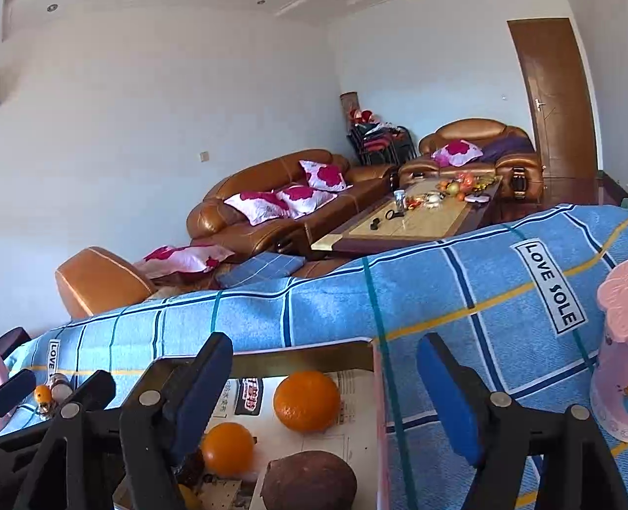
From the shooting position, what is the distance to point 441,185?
174.1cm

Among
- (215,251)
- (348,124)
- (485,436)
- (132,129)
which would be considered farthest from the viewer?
(348,124)

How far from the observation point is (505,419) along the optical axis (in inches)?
2.35

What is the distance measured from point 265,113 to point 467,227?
263.1cm

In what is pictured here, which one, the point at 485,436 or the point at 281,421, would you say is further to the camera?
the point at 281,421

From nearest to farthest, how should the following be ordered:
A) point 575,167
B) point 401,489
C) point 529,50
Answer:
point 401,489
point 529,50
point 575,167

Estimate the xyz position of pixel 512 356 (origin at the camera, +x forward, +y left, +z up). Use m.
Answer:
(0.182, -0.148, -0.076)

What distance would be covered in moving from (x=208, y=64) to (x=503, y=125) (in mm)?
3281

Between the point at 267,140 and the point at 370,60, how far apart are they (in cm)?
208.6

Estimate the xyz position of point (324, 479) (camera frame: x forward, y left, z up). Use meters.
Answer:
(0.113, -0.004, -0.105)

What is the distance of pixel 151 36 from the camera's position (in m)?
1.952

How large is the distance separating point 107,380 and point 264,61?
3.720 meters

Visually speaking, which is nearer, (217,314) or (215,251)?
(217,314)

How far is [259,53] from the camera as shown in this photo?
9.610 feet

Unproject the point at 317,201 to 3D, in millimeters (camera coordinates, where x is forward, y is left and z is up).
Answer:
(2493, -26, 446)

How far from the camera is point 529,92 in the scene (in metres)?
2.640

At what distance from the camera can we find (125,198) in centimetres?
202.3

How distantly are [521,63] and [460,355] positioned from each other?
4167 millimetres

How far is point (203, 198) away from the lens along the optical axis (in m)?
2.572

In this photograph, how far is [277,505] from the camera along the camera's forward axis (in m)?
0.107

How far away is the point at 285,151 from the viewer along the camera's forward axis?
328.2 centimetres

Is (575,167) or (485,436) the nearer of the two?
(485,436)

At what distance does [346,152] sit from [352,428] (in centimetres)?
420.6
